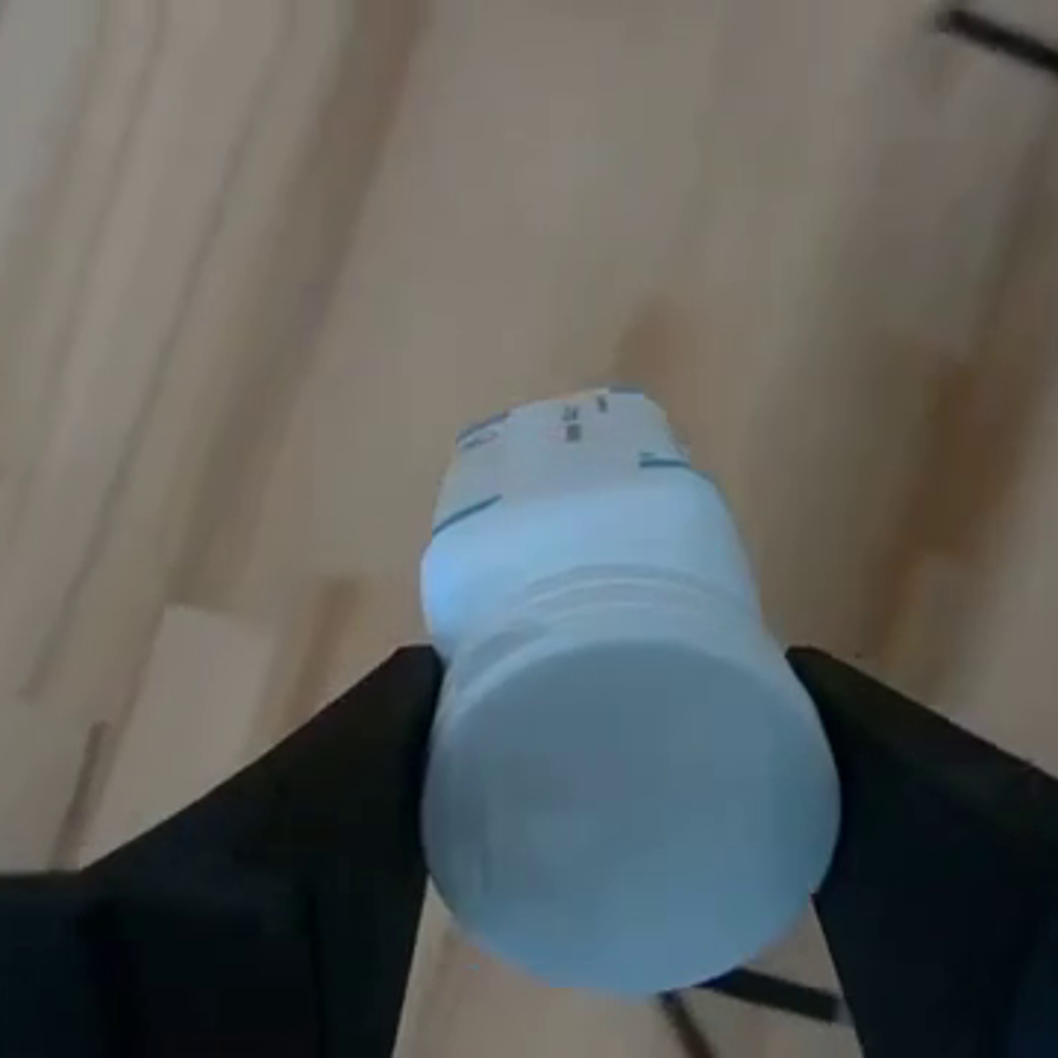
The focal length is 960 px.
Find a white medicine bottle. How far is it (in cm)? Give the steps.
Location: (586, 574)
Opposite edges: (442, 692), (806, 692)
Size in pixels = 806 − 442 = 364 px
True size ≈ 3.3 cm
Distance = focal length × true size ÷ size in pixels = 960 × 3.3 ÷ 364 = 8.7 cm
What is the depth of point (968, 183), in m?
0.39
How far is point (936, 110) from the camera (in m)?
0.39
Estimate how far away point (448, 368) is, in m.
0.36
